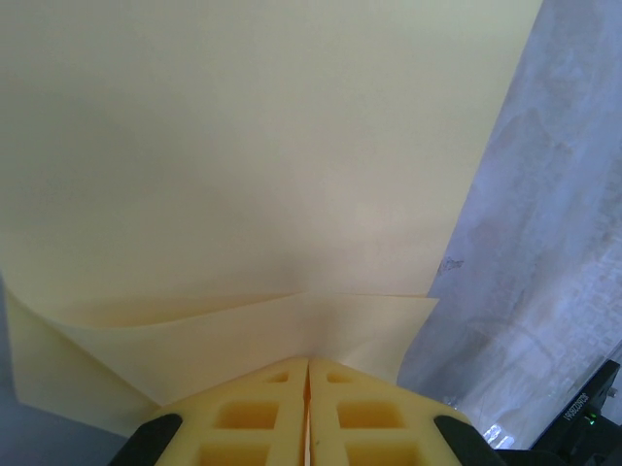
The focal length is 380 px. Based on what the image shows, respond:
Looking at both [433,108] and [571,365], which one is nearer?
[433,108]

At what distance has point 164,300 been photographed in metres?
0.07

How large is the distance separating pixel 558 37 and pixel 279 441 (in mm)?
133

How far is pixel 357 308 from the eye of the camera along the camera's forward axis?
0.320 feet

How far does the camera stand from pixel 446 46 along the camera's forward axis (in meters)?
0.08

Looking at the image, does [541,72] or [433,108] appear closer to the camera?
[433,108]

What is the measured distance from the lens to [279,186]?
0.233 feet

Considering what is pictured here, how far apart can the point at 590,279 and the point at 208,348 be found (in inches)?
9.97

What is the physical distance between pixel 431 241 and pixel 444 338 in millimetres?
48

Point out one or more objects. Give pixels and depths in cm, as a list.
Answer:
- small white label (578, 406): 32.4 cm

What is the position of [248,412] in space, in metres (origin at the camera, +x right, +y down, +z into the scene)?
(-0.011, 0.033, 0.071)

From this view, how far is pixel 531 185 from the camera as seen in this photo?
5.39 inches

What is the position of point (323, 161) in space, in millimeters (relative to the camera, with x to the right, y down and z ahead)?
(4, -15, 75)

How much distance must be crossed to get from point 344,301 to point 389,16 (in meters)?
0.06

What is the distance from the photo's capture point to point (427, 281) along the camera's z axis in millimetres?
114

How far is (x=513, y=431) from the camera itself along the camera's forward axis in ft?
0.82

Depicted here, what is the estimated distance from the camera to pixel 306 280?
0.08 m

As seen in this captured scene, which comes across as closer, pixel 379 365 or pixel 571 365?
pixel 379 365
